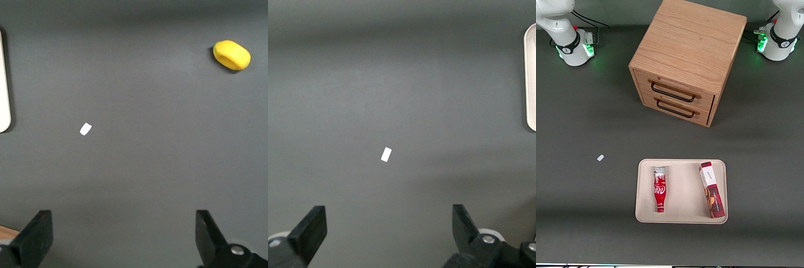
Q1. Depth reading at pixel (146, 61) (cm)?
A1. The camera sees pixel (146, 61) at a depth of 57 cm.

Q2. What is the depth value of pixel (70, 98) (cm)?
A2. Relative to the camera, pixel (70, 98) sits at a depth of 59 cm.

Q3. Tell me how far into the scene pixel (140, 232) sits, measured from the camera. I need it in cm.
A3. Relative to the camera, pixel (140, 232) sits at a depth of 62 cm.

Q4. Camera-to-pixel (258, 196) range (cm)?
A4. The distance from the camera to pixel (258, 196) comes out to 60 cm.

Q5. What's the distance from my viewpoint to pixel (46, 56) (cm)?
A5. Pixel (46, 56) lies at roughly 58 cm from the camera.

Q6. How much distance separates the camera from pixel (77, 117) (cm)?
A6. The camera depth at pixel (77, 117) is 60 cm.

